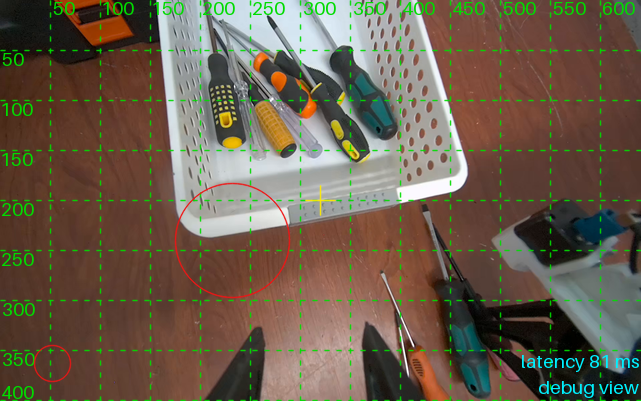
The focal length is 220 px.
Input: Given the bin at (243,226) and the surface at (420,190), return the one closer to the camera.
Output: The bin at (243,226) is the nearer one.
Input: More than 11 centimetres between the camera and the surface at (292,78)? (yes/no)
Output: yes
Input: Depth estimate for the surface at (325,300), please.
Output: About 22.0 centimetres.
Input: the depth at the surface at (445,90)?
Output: Roughly 29.5 centimetres.
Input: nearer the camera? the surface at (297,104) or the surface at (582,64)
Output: The surface at (297,104), by the look of it.
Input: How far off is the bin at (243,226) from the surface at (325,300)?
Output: Best guess: 12.3 centimetres.
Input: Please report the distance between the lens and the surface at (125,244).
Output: Somewhere near 20.0 centimetres.
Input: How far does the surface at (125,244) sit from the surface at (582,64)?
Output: Somewhere around 65.0 centimetres.
